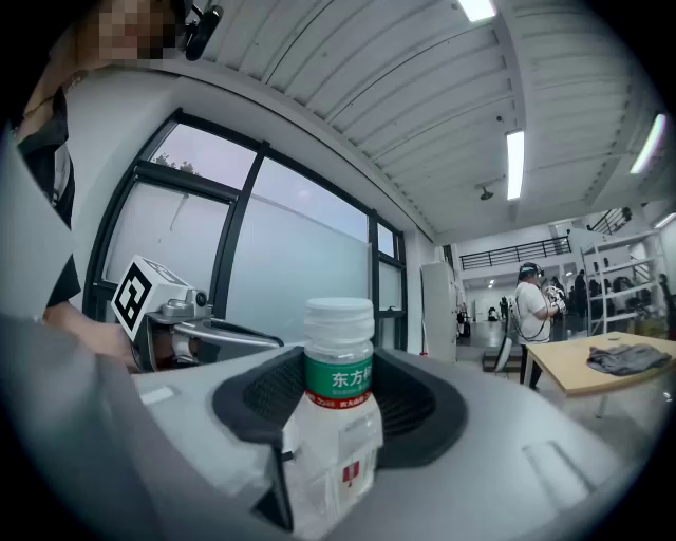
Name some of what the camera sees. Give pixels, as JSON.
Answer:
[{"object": "bottle", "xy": [340, 408]}]

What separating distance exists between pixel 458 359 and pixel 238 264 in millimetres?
4219

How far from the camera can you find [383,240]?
263.3cm

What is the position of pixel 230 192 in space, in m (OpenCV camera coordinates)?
(-0.816, -0.582, 1.007)

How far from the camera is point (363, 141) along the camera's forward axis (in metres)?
1.524

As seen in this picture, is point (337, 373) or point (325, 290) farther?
point (325, 290)

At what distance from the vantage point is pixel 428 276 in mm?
2435

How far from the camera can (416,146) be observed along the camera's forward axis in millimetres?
1495

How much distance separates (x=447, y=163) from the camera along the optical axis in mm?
1627

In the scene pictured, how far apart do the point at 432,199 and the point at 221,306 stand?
10.368 ft

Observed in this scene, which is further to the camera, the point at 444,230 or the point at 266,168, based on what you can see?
the point at 444,230

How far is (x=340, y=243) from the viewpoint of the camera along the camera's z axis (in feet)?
6.036

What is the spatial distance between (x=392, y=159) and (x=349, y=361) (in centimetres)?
229.9

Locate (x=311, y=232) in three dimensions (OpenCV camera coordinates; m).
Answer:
(-0.275, -0.367, 1.568)

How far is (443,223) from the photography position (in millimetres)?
3068

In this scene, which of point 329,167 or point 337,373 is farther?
point 329,167

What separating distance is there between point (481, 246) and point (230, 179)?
10.469 meters

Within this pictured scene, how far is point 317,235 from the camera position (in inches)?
63.81
